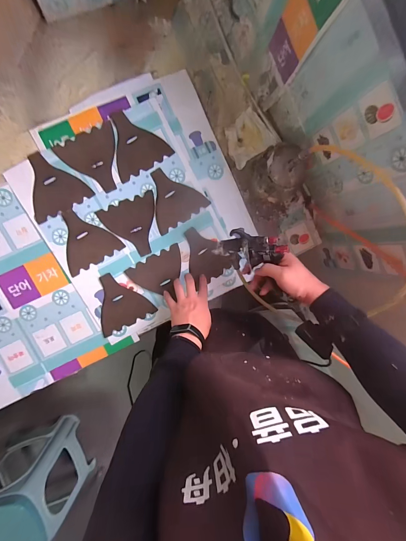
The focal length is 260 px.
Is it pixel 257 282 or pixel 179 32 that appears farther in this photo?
pixel 179 32

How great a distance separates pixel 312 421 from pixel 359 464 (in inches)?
1.92

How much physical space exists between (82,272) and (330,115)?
610mm

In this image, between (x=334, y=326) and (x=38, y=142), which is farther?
(x=38, y=142)

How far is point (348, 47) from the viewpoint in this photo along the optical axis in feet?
1.257

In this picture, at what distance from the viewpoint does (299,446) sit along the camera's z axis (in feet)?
0.762

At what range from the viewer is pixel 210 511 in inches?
9.84

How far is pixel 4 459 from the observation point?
1279 millimetres

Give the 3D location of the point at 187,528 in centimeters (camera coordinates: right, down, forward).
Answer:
(-1.4, 24.1, 24.1)

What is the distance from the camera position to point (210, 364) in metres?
0.359

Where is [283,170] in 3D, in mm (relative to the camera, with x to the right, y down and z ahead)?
(165, -203, 527)

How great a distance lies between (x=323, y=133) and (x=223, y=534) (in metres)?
0.622

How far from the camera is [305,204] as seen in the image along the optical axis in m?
0.652

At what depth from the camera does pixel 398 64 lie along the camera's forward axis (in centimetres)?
33.4

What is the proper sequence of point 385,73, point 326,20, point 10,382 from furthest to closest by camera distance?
1. point 10,382
2. point 326,20
3. point 385,73

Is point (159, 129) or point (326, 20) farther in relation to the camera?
point (159, 129)

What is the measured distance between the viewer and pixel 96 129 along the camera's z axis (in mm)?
589

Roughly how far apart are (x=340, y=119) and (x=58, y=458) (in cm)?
161.1

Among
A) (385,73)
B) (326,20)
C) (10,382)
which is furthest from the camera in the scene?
(10,382)

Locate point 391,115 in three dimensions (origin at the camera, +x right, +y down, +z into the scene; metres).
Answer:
(0.274, -0.224, 0.373)

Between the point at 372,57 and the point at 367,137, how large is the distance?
10.7cm

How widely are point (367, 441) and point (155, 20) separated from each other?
2.748 ft

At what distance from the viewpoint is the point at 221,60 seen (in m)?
0.612
